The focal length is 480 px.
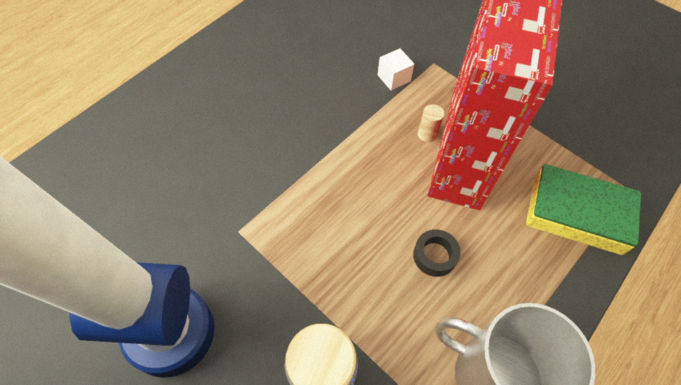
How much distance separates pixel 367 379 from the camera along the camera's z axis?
0.48 metres

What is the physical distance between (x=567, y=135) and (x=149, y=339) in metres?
0.56

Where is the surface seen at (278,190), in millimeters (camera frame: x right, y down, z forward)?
(-77, -2, 592)

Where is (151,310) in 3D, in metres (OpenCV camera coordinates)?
(-0.147, 0.092, 0.373)

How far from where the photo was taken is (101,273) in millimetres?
299

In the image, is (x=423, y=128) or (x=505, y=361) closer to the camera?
(x=505, y=361)

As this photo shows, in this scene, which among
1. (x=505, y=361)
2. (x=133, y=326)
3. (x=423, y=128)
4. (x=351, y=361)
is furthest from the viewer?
(x=423, y=128)

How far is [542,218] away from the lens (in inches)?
21.54

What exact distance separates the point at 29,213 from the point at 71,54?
1.99 m

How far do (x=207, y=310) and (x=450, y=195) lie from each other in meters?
0.30

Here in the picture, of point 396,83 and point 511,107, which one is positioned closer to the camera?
point 511,107

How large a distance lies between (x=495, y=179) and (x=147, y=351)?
39.4 cm

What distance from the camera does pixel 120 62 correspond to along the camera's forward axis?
74.24 inches

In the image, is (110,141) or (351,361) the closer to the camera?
(351,361)

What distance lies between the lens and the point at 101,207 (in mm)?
577

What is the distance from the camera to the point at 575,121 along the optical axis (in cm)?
65.2

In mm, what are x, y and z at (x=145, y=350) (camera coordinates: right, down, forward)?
(-187, 152, 461)

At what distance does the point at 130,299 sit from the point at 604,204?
50.3cm

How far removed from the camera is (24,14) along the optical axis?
201.2 cm

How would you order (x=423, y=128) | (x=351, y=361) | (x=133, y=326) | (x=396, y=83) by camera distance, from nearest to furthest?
(x=133, y=326) < (x=351, y=361) < (x=423, y=128) < (x=396, y=83)

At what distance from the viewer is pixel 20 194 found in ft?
0.72

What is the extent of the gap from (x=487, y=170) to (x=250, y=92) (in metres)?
0.34

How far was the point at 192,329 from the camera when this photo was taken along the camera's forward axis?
1.549 feet
